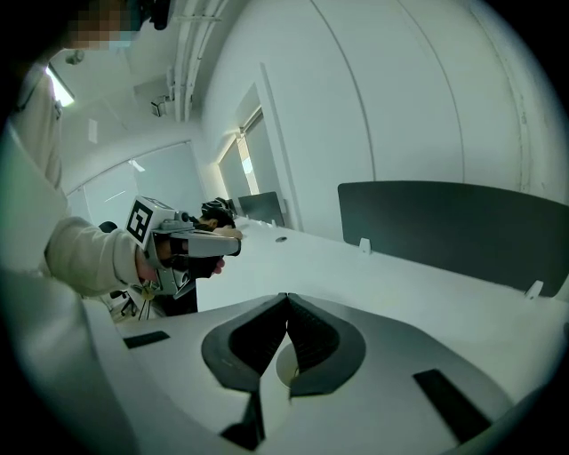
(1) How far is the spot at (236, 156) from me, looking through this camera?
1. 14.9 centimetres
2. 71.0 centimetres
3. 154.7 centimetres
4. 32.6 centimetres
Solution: 3
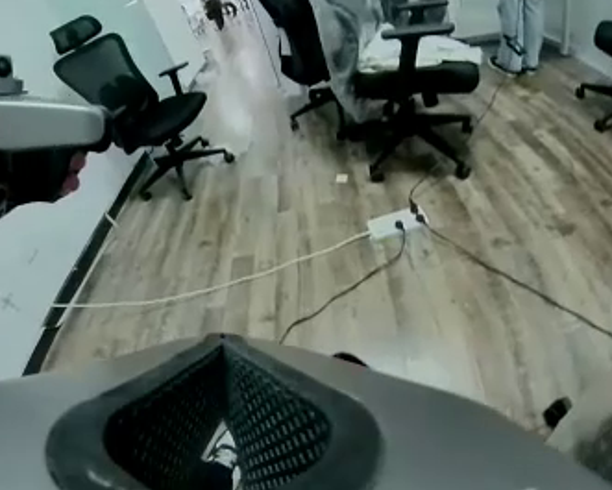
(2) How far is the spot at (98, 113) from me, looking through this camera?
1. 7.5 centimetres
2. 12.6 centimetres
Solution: 2
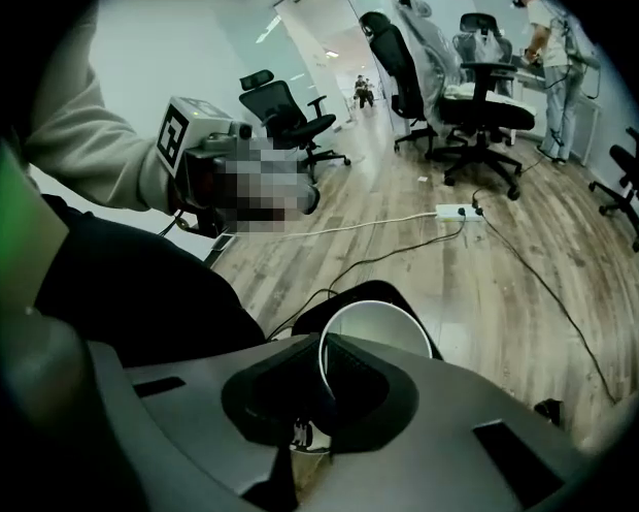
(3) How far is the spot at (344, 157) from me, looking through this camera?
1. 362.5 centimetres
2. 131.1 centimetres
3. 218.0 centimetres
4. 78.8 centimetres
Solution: 2
